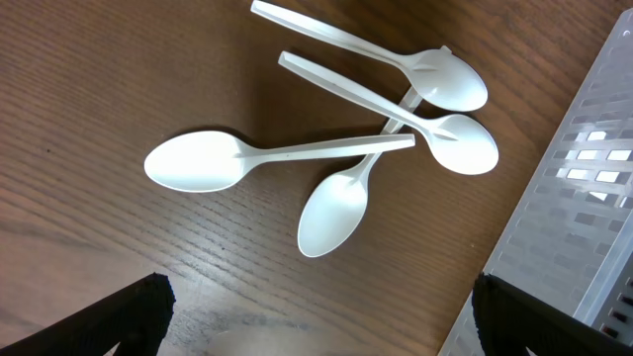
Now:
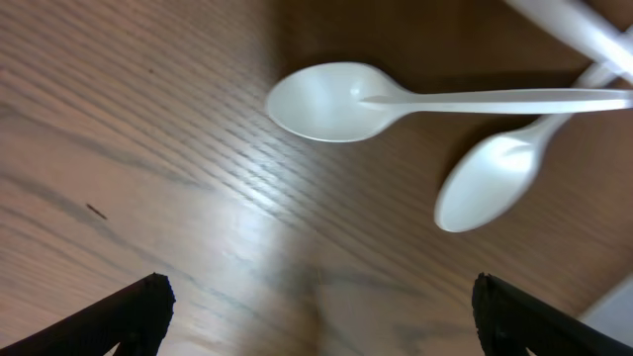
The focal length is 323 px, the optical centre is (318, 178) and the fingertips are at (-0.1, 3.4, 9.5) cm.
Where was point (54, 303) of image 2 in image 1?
out of view
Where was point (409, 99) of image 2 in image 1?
[257, 154]
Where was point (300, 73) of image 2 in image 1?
[169, 142]
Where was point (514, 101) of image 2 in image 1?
[334, 147]
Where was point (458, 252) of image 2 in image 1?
[331, 280]
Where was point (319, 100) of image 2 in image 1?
[187, 161]
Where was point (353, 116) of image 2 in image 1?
[216, 170]
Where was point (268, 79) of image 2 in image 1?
[148, 149]
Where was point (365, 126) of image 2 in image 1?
[228, 177]
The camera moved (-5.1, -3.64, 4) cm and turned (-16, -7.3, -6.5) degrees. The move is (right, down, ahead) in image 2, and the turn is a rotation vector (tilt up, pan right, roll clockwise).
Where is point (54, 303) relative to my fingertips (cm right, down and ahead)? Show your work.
Match in image 1: out of view, so can't triangulate
Depth by eye ≈ 22.2 cm
Right of the camera ≈ -18.4 cm
Down from the camera ≈ 8.7 cm
From the fingertips = (right, down, depth) - fingertips = (-18.4, 8.7, 22.2) - (-0.1, 3.4, 9.5) = (-18.3, 5.3, 12.7) cm
If I closed now, would that point be between the fingertips? no
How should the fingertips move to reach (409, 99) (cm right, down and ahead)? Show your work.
Match in image 1: (257, 154)
Lens distortion: small
With the camera's turn undone = (257, 154) rotated by (16, 7.3, 6.5) degrees = (305, 55)
Parallax in x = 305 - 409 = -104 px
Pixels from centre = 305 - 318 = -13 px
Depth = (focal length * move right - pixels from centre * move ahead) / parallax = (323 * (-5.1) - (-13) * 4) / (-104) = (-1647.3 - (-52)) / (-104) = -1595.3 / (-104) = 15.3 cm
Right of the camera = (x - centre x) * depth / focal length = (409 - 318) * 15.3 / 323 = 4.3 cm
Down from the camera = (y - centre y) * depth / focal length = (99 - 178) * 15.3 / 323 = -3.7 cm
From the fingertips = (right, down, depth) - fingertips = (4.3, -3.7, 15.3) - (-0.1, 3.4, 9.5) = (4.4, -7.1, 5.8) cm
If I closed now, would that point be between the fingertips? no
